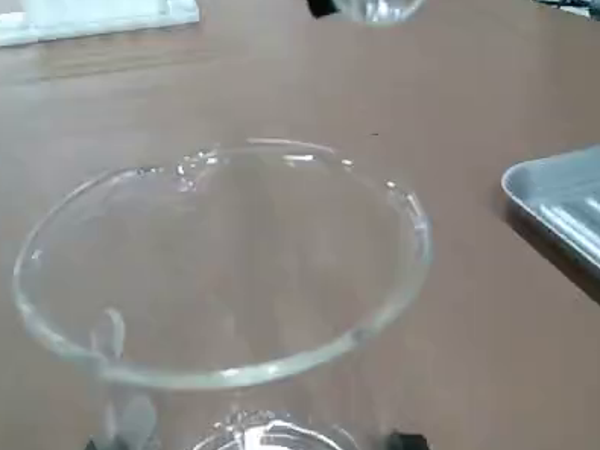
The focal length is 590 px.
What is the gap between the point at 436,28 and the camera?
0.583 meters

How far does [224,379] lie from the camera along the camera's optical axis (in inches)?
7.52

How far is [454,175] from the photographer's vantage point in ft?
1.086

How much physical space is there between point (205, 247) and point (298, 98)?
8.53 inches

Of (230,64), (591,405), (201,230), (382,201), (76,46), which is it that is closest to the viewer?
(591,405)

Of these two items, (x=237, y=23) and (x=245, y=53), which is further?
(x=237, y=23)

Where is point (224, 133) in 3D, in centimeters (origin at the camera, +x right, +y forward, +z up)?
(-5.1, 40.0, 6.2)

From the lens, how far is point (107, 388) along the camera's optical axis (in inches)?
8.24

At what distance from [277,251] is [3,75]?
0.413 meters

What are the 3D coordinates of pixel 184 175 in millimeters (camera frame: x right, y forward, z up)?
(-65, 334, 28)

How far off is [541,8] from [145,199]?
0.509m

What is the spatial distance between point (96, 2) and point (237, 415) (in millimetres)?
584

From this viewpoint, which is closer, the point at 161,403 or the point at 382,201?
the point at 161,403

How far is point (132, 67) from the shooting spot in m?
0.538

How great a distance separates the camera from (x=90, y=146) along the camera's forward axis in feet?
1.289

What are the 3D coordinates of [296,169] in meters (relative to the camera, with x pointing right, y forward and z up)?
(-0.002, 0.338, 0.032)

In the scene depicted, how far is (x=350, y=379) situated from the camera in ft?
0.688

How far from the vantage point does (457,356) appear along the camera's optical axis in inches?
8.49

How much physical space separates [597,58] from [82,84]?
16.90 inches

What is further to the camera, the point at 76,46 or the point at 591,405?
the point at 76,46

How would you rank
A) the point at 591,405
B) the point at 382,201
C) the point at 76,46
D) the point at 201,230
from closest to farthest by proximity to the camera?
1. the point at 591,405
2. the point at 201,230
3. the point at 382,201
4. the point at 76,46

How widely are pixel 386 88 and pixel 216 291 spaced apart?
10.56 inches

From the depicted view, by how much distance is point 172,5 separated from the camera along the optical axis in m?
0.678
